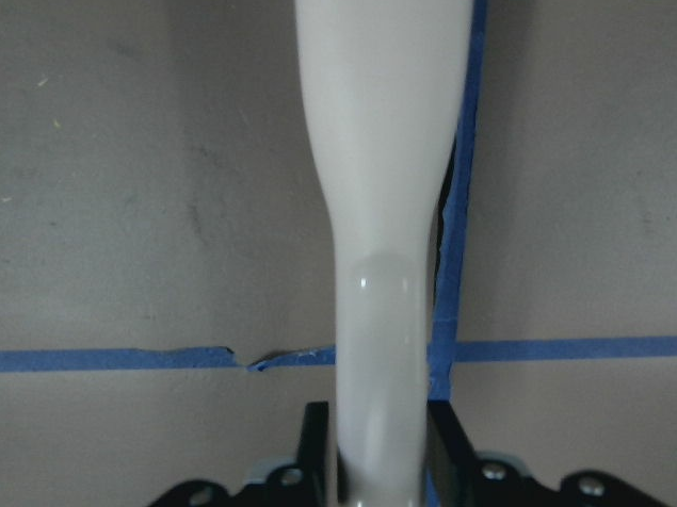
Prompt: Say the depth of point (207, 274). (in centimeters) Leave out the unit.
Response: 18.4

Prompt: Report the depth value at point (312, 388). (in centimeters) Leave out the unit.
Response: 20.5

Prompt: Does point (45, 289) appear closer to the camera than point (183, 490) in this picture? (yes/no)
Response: no

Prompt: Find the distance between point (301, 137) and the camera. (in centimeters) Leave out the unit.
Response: 16.5

